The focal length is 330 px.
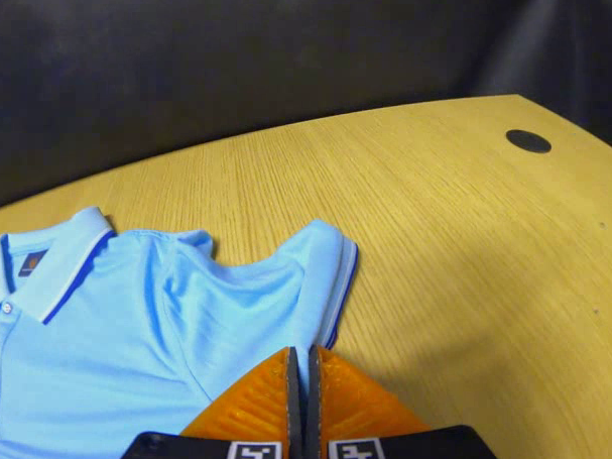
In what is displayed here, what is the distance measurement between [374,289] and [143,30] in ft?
1.026

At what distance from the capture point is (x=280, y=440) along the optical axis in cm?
7.1

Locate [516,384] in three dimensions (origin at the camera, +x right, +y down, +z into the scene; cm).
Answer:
(9.7, 8.3, 10.9)

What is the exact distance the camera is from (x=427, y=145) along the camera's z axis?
0.265 m

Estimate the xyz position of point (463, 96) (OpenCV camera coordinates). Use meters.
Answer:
(0.232, -0.218, 0.393)

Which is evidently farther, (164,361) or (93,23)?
(93,23)

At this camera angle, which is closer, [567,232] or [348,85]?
[567,232]

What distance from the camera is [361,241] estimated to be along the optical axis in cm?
18.9

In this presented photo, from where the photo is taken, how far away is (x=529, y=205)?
19.2 centimetres

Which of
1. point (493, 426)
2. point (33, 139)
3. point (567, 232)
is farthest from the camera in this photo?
point (33, 139)

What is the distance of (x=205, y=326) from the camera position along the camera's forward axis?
15.8 cm

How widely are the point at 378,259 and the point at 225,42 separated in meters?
0.264

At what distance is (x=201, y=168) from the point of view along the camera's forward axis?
0.905 ft

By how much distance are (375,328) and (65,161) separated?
0.366 meters

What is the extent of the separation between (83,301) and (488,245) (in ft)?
0.887

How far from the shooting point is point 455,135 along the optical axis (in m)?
0.276

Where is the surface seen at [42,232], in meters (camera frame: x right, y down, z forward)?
(-0.248, 0.007, 0.229)

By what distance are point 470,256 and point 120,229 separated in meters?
0.252

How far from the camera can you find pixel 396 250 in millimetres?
180

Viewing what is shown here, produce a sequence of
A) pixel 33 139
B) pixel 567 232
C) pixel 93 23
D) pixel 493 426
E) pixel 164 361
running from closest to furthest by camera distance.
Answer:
1. pixel 493 426
2. pixel 164 361
3. pixel 567 232
4. pixel 93 23
5. pixel 33 139

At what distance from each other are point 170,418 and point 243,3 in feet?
1.187

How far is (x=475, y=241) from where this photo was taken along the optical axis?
0.176 meters
